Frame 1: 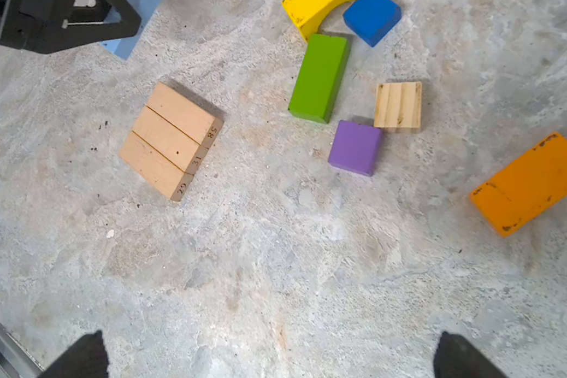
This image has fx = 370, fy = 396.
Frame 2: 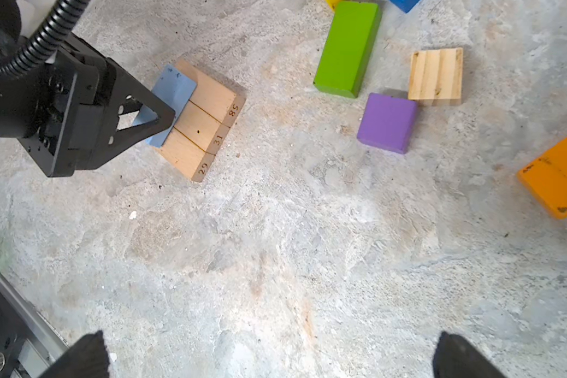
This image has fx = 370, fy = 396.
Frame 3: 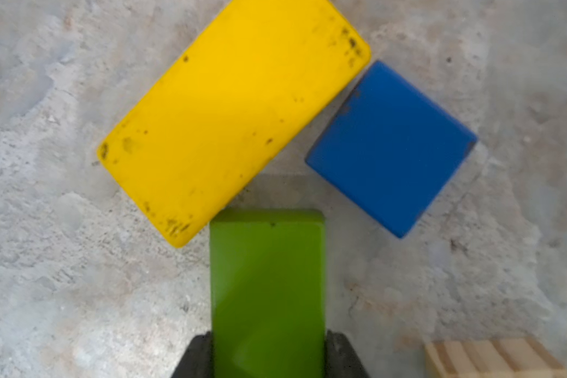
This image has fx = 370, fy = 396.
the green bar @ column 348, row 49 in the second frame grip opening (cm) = 3.2
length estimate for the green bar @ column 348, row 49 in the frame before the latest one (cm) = 6.3
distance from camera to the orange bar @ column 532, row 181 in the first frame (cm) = 20.7
